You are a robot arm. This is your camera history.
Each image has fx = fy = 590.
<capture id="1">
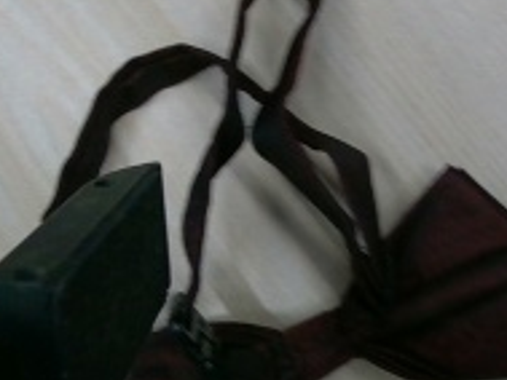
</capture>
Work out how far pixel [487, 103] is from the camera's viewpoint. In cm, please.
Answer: 15.8
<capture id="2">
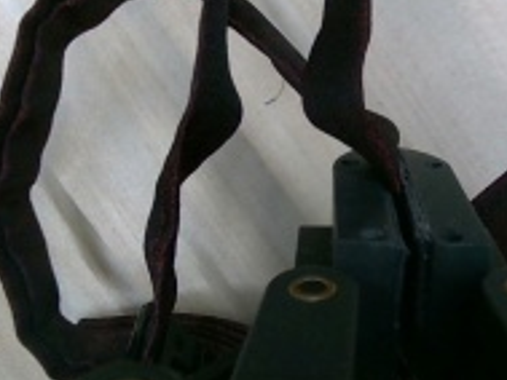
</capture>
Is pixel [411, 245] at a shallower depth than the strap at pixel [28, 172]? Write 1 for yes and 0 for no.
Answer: 1
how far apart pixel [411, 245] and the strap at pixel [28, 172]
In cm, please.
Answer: 9.7
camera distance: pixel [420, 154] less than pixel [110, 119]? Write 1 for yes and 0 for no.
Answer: 1
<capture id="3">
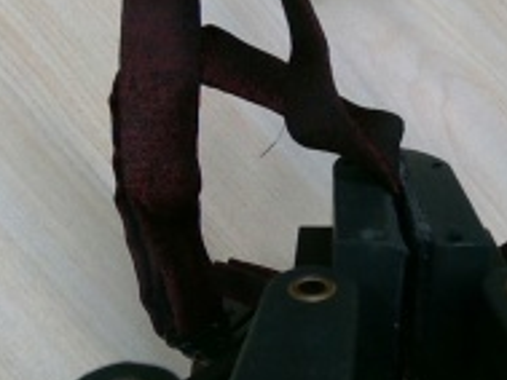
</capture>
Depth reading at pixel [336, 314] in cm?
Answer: 6.8
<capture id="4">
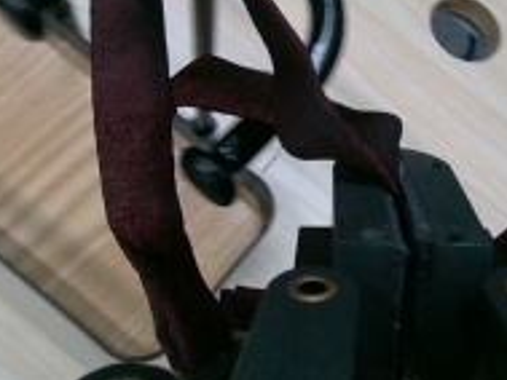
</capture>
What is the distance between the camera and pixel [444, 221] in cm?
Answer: 8.1
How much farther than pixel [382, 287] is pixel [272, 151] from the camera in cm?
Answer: 23.6
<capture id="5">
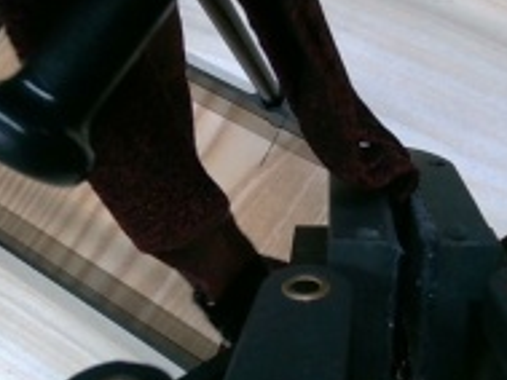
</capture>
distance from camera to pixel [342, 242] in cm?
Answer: 7.8
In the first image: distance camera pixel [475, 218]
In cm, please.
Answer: 14.5
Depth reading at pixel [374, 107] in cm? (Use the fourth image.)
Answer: 33.1
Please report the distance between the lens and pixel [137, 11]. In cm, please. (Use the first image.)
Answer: 17.5
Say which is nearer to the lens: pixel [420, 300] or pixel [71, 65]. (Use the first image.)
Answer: pixel [420, 300]
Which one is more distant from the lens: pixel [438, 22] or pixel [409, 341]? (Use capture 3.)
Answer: pixel [438, 22]
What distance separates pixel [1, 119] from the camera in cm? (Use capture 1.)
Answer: 18.1
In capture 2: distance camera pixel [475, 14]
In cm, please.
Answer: 13.7
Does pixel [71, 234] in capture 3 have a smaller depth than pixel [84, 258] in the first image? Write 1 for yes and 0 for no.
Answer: 0
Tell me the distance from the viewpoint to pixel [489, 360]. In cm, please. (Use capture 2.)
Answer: 6.8
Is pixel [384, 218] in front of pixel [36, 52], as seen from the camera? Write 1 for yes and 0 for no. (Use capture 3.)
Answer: 1
